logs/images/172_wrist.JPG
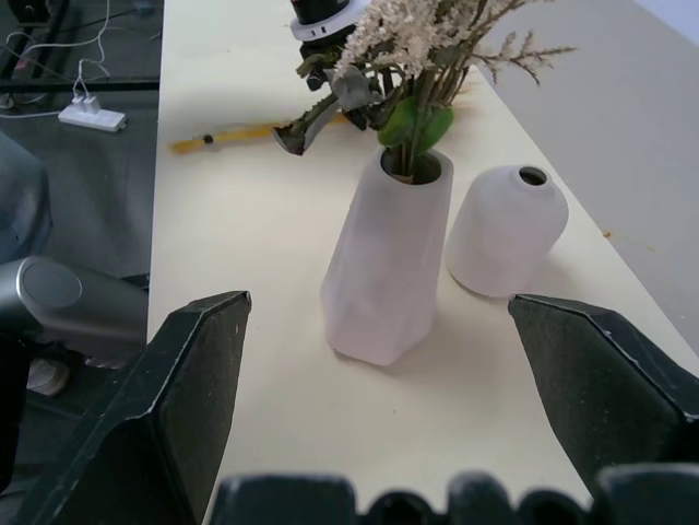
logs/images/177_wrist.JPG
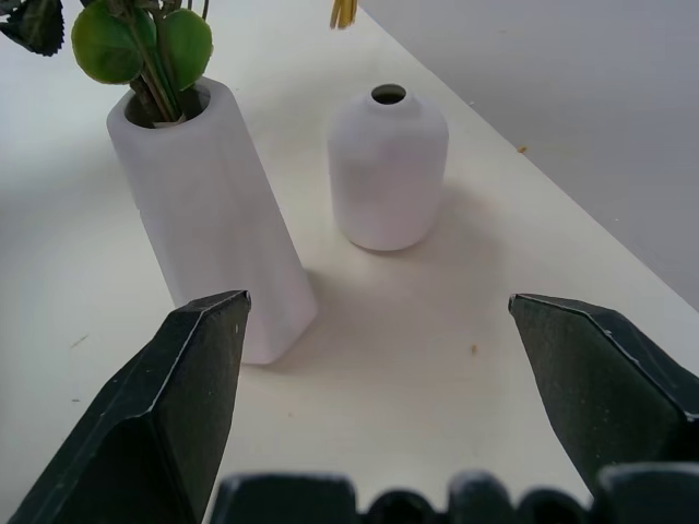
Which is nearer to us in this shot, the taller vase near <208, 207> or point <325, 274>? The taller vase near <208, 207>, I think.
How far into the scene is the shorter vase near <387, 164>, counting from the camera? It's roughly 23.3 centimetres from the lens.
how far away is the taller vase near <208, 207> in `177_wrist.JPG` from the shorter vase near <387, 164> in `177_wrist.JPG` It's about 10.8 centimetres.
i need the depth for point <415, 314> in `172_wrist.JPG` Estimated at 25.7 centimetres.
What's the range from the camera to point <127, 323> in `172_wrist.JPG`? It's 48.3 centimetres away.
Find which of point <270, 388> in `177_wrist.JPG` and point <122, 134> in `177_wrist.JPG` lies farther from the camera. I think point <270, 388> in `177_wrist.JPG`.
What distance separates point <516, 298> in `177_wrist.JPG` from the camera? Point <516, 298> in `177_wrist.JPG` sits about 10.5 centimetres away.
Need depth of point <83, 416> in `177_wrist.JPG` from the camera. 5.8 centimetres or so.
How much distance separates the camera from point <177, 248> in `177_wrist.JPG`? 17.2 centimetres or so.
